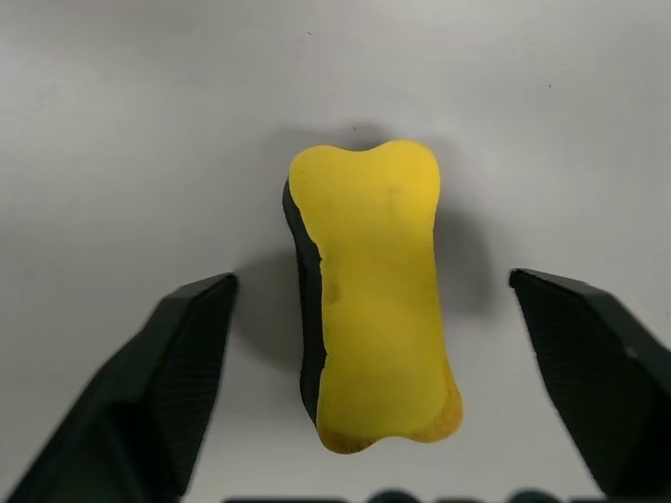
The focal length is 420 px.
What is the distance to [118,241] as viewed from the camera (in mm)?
101

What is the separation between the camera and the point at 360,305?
9.0 cm

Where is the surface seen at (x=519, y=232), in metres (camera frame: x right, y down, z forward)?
(0.052, -0.005, 0.114)

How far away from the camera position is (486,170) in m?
0.11

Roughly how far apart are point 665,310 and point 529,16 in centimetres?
9.3

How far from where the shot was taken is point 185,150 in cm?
10.2

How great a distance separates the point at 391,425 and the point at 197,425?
4.1cm

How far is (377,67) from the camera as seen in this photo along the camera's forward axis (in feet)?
0.35

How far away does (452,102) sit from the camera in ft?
0.36

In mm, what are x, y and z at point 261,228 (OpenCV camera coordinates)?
(-17, -6, 105)

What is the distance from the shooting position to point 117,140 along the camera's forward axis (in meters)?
0.10

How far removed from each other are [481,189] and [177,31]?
8.8 cm

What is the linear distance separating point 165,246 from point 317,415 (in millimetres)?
54

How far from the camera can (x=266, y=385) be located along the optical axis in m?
0.10

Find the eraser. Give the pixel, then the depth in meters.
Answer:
(376, 304), 0.090 meters
